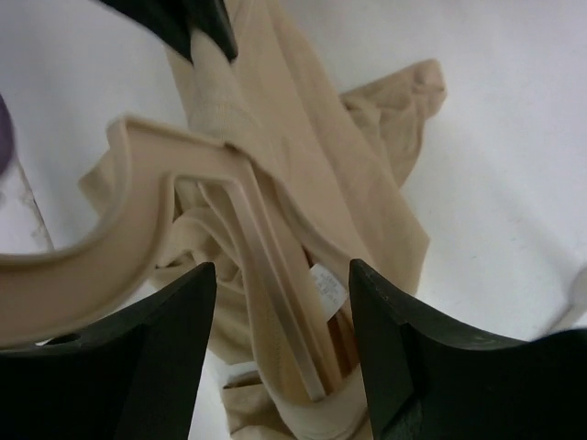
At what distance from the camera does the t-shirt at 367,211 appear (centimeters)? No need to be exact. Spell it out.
Twenty-nine centimetres.
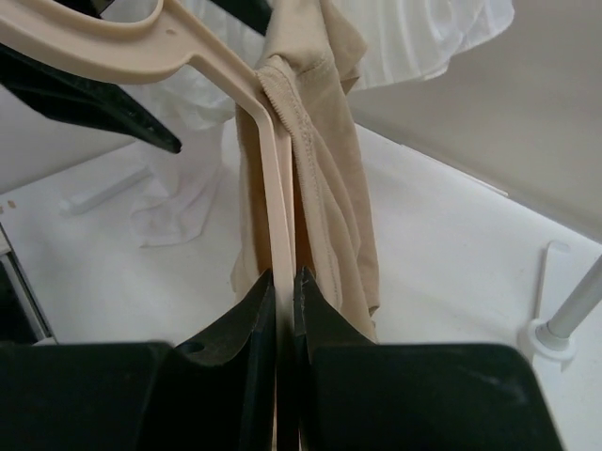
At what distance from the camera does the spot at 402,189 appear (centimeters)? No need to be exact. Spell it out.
Sixty-nine centimetres.
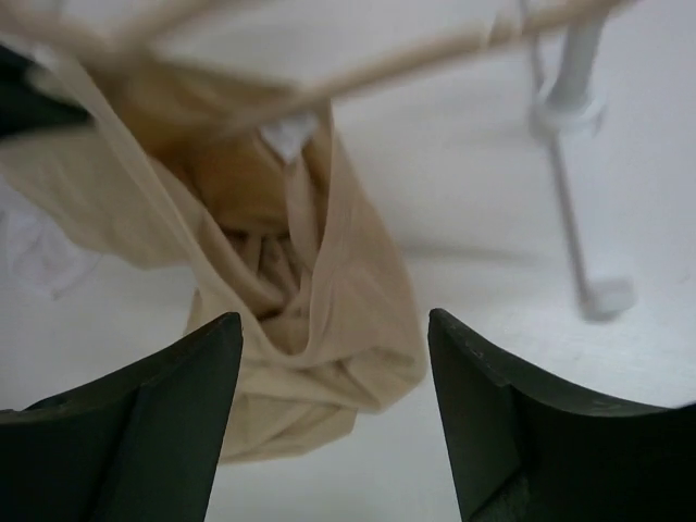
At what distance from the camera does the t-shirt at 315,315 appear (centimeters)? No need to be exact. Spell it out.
Thirty centimetres.
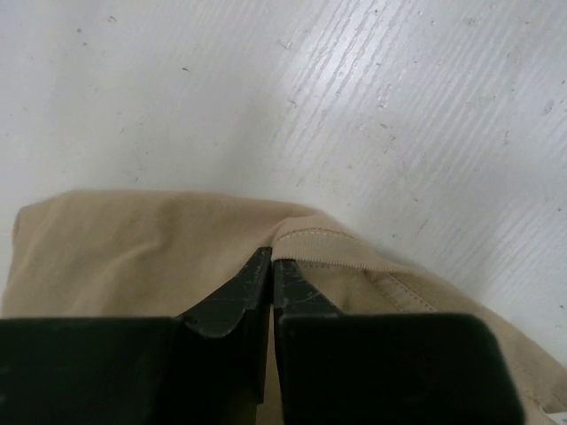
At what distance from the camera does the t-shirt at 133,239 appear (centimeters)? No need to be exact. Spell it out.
Sixteen centimetres.
